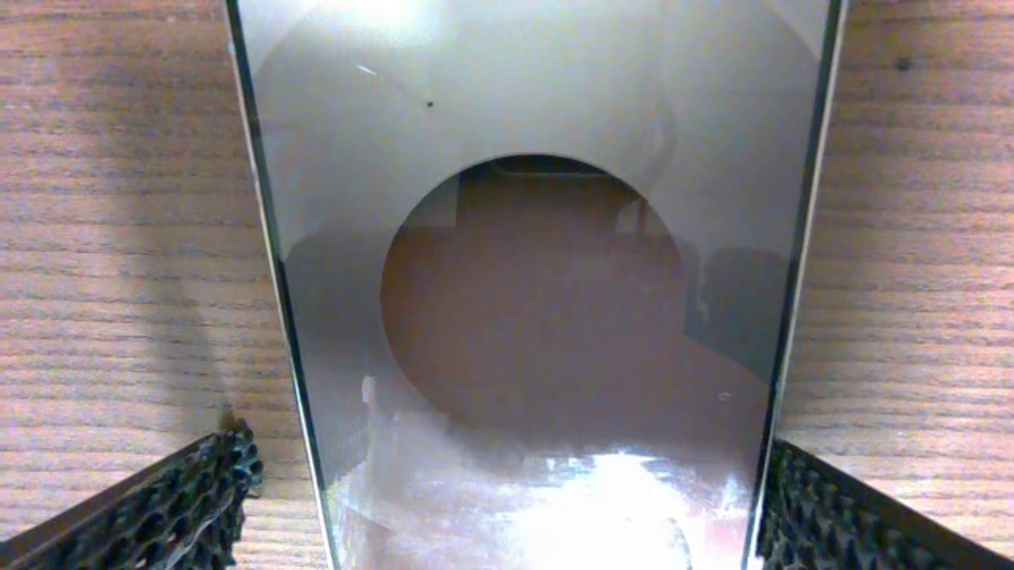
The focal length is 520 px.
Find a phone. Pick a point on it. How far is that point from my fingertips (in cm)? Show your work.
Where the fingertips would meet: at (505, 467), depth ≈ 9.5 cm
Phone: at (536, 160), depth ≈ 7.1 cm
Ahead = object depth − fingertip depth = 7.1 − 9.5 = -2.4 cm
Right of the fingertips ≈ 0.4 cm
Down from the fingertips ≈ -5.1 cm
Distance = √(ahead² + right² + down²) = √((-2.4)² + 0.4² + (-5.1)²) = 5.7 cm
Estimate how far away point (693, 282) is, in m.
0.077
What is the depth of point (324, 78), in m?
0.067
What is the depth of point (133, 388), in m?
0.092
